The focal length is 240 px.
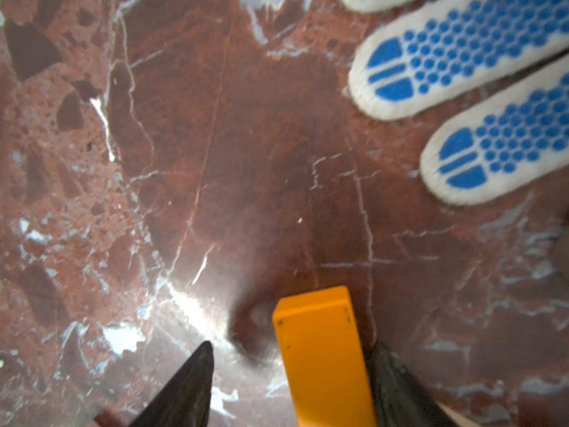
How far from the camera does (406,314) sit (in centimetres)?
9.3

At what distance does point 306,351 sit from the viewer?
0.280 ft

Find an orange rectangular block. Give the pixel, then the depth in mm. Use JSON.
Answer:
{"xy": [322, 354], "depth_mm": 84}

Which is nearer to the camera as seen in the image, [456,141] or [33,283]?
[456,141]

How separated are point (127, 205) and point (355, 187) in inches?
3.89

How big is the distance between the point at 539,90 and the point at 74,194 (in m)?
0.18

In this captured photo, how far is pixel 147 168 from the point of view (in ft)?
0.35

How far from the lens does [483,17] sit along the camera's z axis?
0.08 meters

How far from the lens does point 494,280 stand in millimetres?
86

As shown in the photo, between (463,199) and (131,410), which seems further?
(131,410)

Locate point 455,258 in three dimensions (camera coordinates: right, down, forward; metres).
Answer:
(0.063, 0.016, 0.088)

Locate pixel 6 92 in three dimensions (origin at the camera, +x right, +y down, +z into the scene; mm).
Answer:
(-130, -53, 116)

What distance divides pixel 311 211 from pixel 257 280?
3.6cm

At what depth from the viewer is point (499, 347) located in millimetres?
88

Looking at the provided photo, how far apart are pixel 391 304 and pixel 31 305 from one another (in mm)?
172

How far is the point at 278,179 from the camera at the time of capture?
0.319 feet

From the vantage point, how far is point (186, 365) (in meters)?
0.08
